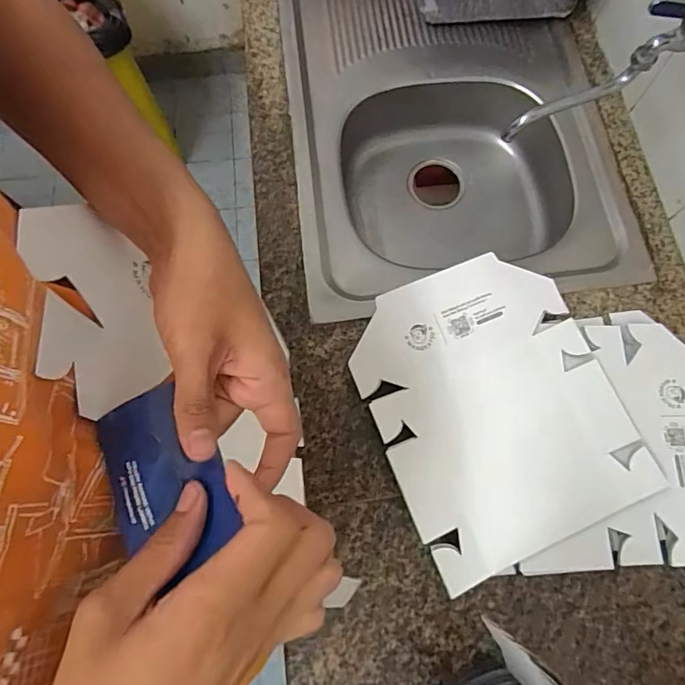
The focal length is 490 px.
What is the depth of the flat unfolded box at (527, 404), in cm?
59.9
